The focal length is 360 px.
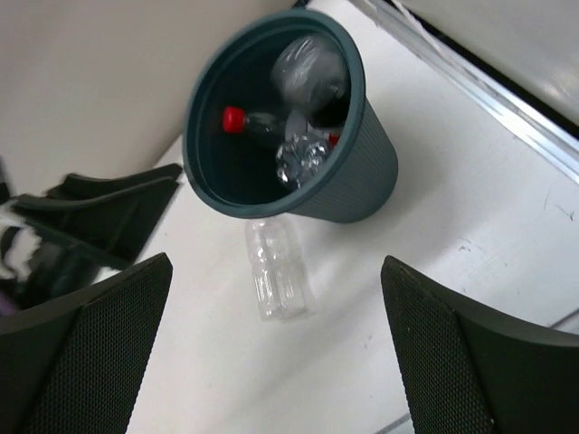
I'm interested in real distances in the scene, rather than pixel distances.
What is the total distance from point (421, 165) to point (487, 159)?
0.283 ft

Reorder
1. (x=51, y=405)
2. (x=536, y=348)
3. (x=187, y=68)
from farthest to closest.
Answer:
(x=187, y=68) → (x=51, y=405) → (x=536, y=348)

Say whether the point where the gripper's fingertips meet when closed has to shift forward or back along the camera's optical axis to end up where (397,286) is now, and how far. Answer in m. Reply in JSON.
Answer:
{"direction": "back", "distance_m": 0.022}

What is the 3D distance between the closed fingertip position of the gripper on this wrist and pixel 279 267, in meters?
0.475

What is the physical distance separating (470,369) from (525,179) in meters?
0.462

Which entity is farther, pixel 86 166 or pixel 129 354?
pixel 86 166

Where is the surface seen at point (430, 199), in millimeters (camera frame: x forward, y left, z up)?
(505, -201, 33)

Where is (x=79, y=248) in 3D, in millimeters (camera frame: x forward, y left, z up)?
(275, 165, -20)

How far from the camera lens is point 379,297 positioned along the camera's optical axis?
522mm

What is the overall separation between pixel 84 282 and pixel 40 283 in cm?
3.5

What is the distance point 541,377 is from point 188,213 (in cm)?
74.9

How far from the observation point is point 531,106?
47.8 centimetres

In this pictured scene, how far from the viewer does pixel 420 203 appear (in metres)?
0.512

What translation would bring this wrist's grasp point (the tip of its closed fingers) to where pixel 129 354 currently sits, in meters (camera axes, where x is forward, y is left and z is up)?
(-0.036, 0.045, -0.026)

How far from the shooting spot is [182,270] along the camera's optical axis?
74.0 centimetres

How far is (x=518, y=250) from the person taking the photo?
0.439m

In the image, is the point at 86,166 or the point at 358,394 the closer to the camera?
the point at 358,394

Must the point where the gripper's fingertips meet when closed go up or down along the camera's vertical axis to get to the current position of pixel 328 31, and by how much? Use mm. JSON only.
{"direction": "up", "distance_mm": 205}

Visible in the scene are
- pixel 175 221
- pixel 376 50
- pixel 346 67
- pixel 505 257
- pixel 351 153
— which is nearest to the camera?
pixel 351 153

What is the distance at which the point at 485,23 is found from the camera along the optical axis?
1.626 ft

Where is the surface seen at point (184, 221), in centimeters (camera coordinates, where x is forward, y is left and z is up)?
(76.2, 22.7, 0.1)

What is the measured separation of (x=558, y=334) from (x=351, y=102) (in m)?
0.277

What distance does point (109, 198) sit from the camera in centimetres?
28.0

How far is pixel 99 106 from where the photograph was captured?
0.669 meters

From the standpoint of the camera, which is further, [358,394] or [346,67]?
[358,394]

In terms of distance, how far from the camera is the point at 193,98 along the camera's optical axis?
431mm

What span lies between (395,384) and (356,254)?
0.628ft
